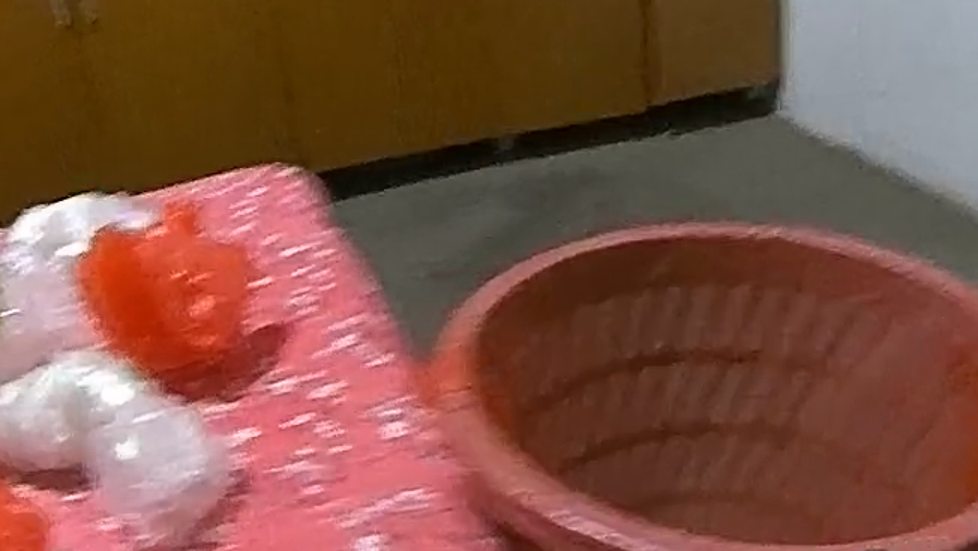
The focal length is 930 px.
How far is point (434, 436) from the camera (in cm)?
35.9
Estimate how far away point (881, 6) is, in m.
1.673
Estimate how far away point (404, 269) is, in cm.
163.6
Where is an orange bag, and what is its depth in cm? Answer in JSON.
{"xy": [159, 290], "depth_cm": 37.9}
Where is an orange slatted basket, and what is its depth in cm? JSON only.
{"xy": [684, 419], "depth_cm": 53.2}
